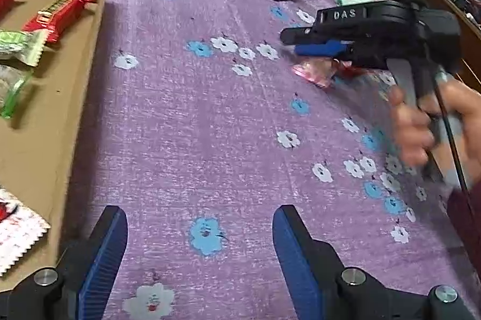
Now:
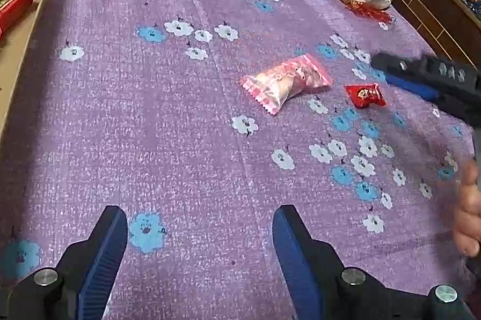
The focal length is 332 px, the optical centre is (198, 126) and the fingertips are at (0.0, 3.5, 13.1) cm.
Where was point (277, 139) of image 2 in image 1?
[317, 154]
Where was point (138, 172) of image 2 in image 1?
[196, 179]
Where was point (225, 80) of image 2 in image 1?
[269, 97]
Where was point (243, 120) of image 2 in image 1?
[287, 135]
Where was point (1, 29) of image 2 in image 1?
[56, 32]
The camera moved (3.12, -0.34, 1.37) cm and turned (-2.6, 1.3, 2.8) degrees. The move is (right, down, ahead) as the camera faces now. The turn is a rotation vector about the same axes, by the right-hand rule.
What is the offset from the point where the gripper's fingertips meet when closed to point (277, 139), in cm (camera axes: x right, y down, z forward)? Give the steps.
Match in image 1: (317, 154)
Lens distortion: too large to triangulate
Depth by eye ≈ 24.5 cm
Right of the camera = (x - centre x) * depth / focal length = (277 - 198) * 24.5 / 332 = 5.8 cm
Down from the camera = (y - centre y) * depth / focal length = (139 - 126) * 24.5 / 332 = 1.0 cm
From the fingertips = (right, down, depth) - fingertips = (5.8, 1.0, 24.5) - (0.0, 3.5, 13.1) = (5.8, -2.5, 11.4) cm
Would the fingertips close on that exact spot? no
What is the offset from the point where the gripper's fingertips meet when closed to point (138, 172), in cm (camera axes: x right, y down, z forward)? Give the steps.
Match in image 1: (196, 179)
Lens distortion: small
Without the rotation = (196, 179) rotated by (2.6, -1.3, -2.8) degrees = (191, 164)
Parallax in x = 191 - 138 = 53 px
Pixels from centre = 191 - 198 = -7 px
Depth = (focal length * move right - pixels from centre * move ahead) / parallax = (332 * 3.12 - (-7) * 1.37) / 53 = (1035.84 - (-9.59)) / 53 = 1045.43 / 53 = 19.7 cm
Right of the camera = (x - centre x) * depth / focal length = (138 - 198) * 19.7 / 332 = -3.6 cm
Down from the camera = (y - centre y) * depth / focal length = (172 - 126) * 19.7 / 332 = 2.7 cm
From the fingertips = (right, down, depth) - fingertips = (-3.6, 2.7, 19.7) - (0.0, 3.5, 13.1) = (-3.6, -0.8, 6.6) cm
Would the fingertips close on that exact spot? no
